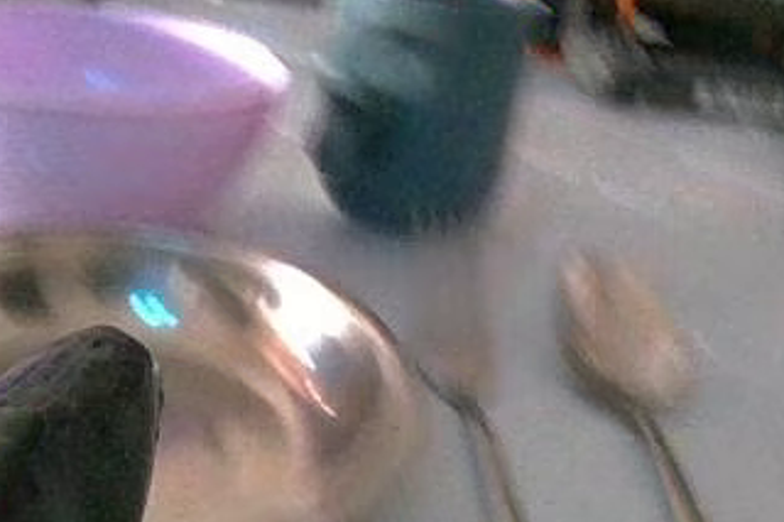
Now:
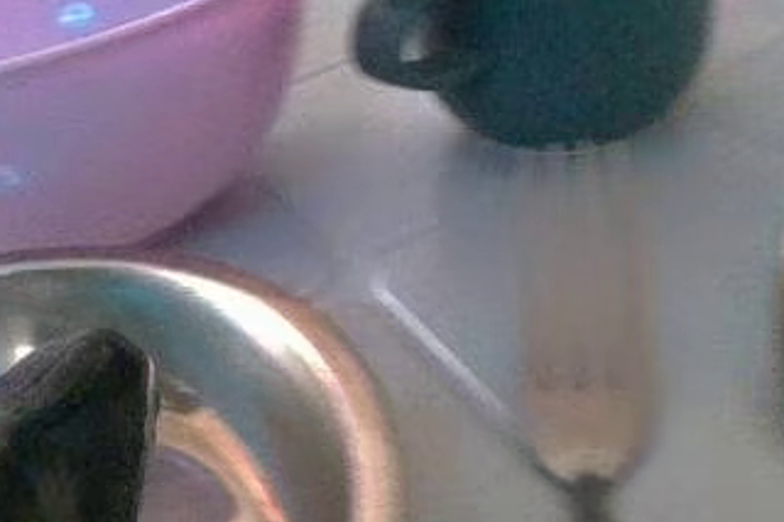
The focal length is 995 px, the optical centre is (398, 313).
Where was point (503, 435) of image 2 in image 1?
[423, 370]
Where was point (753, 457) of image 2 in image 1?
[553, 390]
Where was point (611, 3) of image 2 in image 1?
[464, 153]
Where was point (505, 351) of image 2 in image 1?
[412, 334]
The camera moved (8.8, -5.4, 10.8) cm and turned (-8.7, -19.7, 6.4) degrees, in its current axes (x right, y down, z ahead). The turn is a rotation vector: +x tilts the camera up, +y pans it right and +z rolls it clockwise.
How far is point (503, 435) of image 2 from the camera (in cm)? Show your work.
Match in image 1: (423, 370)
Lens distortion: small
With the camera's turn undone = (423, 370) rotated by (8.7, 19.7, -6.4) degrees = (781, 192)
Disparity in x = 781 - 503 = 278 px
Pixels from centre = 781 - 398 = 383 px
Depth = (focal length * move right - pixels from centre * move ahead) / disparity = (995 * 8.8 - 383 * 10.8) / 278 = (8756 - 4136.4) / 278 = 4619.6 / 278 = 16.6 cm
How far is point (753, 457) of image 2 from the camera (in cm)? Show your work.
Match in image 1: (553, 390)
Lens distortion: small
With the camera's turn undone = (553, 390) rotated by (8.7, 19.7, -6.4) degrees = (940, 196)
Disparity in y = 196 - 457 = -261 px
Pixels from centre = 196 - 313 = -117 px
Depth = (focal length * move down - pixels from centre * move ahead) / disparity = (995 * (-5.4) - (-117) * 10.8) / (-261) = (-5373 - (-1263.6)) / (-261) = -4109.4 / (-261) = 15.7 cm
